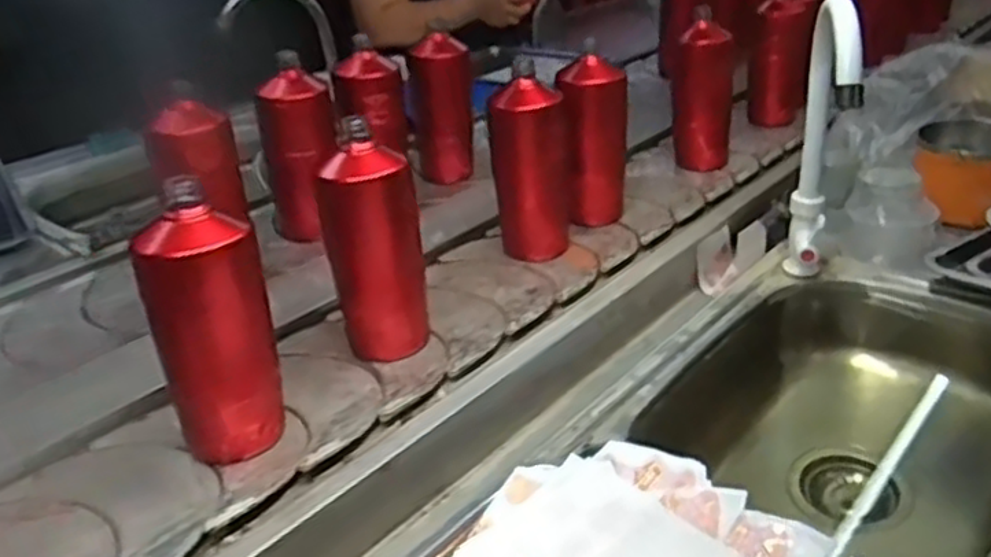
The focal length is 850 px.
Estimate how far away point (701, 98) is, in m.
1.14
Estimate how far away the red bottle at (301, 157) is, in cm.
98.7
